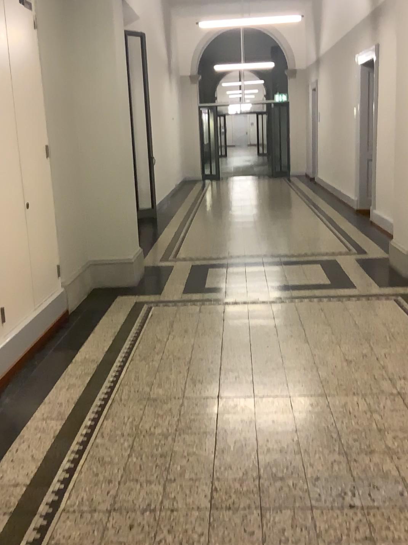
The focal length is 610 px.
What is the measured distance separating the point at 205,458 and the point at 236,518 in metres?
0.47

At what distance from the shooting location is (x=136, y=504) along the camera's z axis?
8.43 feet

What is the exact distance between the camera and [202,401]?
3.49 m

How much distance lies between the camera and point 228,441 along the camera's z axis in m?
3.04

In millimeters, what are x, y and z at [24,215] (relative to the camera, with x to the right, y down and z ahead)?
(-1282, -410, 4349)

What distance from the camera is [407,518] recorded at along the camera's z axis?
7.91 ft

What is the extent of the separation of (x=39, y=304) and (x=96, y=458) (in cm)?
198

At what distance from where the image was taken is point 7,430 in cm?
325

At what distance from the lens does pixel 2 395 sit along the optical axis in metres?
3.67

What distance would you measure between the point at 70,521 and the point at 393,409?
1.76 metres

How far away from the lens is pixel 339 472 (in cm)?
273

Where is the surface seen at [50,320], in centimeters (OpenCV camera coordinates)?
(-123, 39, 491)

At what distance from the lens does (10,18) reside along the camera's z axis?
4.03m

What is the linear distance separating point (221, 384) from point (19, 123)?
7.44 ft

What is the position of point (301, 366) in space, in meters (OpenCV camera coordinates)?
(0.63, 0.60, 3.91)

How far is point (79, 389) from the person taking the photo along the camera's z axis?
370cm
